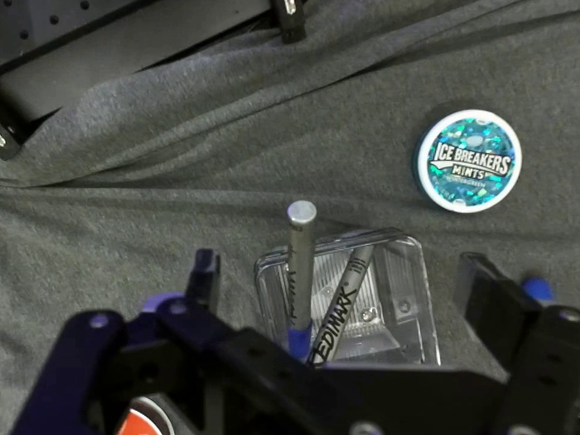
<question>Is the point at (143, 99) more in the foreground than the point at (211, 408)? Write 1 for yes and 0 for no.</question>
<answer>0</answer>
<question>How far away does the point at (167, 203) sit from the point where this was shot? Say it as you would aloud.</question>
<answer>Thirty-five centimetres.</answer>
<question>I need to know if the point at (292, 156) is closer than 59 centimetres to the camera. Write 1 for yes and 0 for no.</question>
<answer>1</answer>
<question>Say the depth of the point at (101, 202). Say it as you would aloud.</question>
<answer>Thirty-four centimetres.</answer>
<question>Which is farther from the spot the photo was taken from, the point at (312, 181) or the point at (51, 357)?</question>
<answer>The point at (312, 181).</answer>
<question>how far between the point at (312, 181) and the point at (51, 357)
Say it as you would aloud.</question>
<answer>Twenty-eight centimetres.</answer>
